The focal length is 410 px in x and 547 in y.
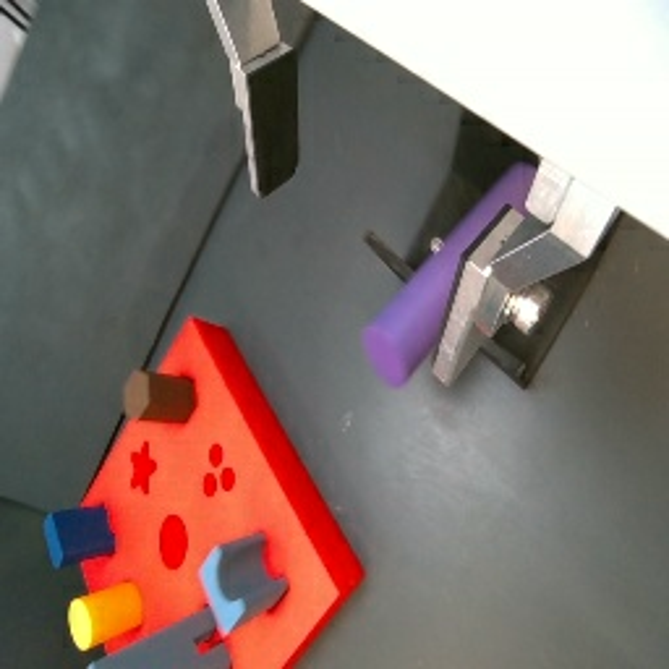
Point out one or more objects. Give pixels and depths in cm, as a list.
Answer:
- purple cylinder [419, 301]: 22.9 cm
- board [233, 448]: 34.5 cm

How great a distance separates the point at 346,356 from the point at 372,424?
0.051 meters

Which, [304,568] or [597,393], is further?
[304,568]

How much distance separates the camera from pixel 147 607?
14.53 inches

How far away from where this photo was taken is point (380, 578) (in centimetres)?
32.4

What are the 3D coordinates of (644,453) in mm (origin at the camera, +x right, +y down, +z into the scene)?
(201, 55, 256)

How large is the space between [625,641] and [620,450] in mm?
86

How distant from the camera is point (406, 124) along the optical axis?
36.2 centimetres

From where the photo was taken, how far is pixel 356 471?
344 millimetres

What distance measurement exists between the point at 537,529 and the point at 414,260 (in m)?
0.173

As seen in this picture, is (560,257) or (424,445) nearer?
(560,257)

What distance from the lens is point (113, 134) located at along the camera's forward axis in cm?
41.1

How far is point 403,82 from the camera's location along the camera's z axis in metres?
0.368

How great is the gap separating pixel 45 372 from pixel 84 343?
1.98 inches

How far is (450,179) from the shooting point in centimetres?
33.0

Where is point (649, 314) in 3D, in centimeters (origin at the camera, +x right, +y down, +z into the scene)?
(21.0, -1.1, 26.3)

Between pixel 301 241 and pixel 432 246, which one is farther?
pixel 301 241

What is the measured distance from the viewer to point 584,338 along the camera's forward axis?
279 millimetres
